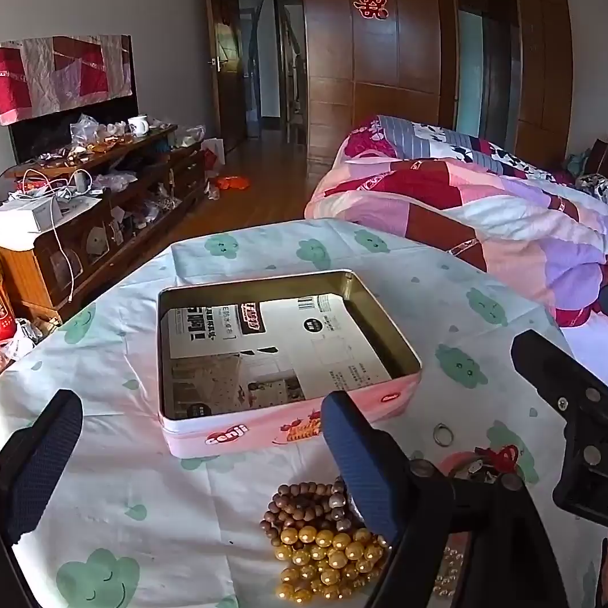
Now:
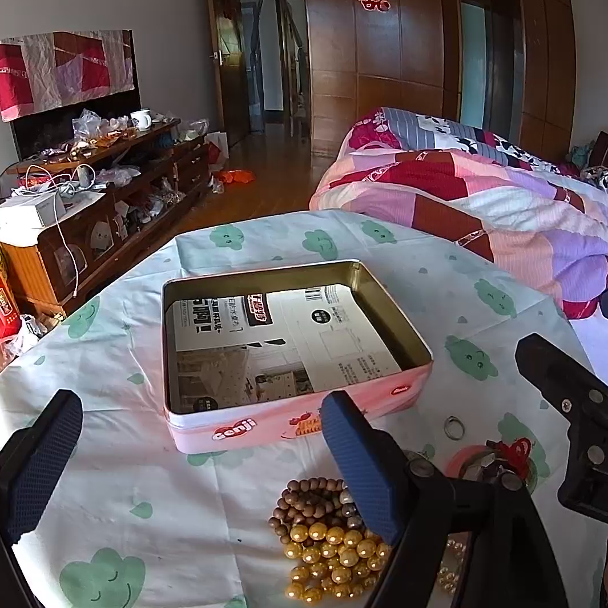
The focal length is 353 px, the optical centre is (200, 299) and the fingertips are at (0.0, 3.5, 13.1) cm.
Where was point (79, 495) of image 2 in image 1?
[73, 496]
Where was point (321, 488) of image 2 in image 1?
[311, 493]
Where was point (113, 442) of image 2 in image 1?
[108, 445]
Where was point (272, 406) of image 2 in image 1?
[264, 413]
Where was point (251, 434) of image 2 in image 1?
[243, 439]
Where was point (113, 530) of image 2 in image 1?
[107, 531]
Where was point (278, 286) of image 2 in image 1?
[271, 295]
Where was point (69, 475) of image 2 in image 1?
[66, 476]
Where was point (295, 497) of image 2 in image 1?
[285, 501]
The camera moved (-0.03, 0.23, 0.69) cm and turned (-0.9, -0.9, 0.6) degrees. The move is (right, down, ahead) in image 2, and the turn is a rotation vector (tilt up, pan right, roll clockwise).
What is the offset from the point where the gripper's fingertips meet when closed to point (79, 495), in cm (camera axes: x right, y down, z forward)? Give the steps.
Match in image 1: (73, 496)
Lens distortion: too large to triangulate
Depth by eye ≈ 19.1 cm
Right of the camera ≈ -7.8 cm
Down from the camera ≈ 12.6 cm
Offset = (right, down, depth) − fingertips = (-7.8, 12.6, 19.1) − (0.0, 3.5, 13.1) = (-7.8, 9.1, 6.0) cm
Would the fingertips close on that exact spot? no
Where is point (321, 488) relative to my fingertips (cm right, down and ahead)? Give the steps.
Match in image 1: (311, 493)
Lens distortion: too large to triangulate
Depth by eye ≈ 17.7 cm
Right of the camera ≈ 7.2 cm
Down from the camera ≈ 11.2 cm
Offset = (right, down, depth) − fingertips = (7.2, 11.2, 17.7) − (0.0, 3.5, 13.1) = (7.2, 7.7, 4.6) cm
Would the fingertips close on that exact spot? no
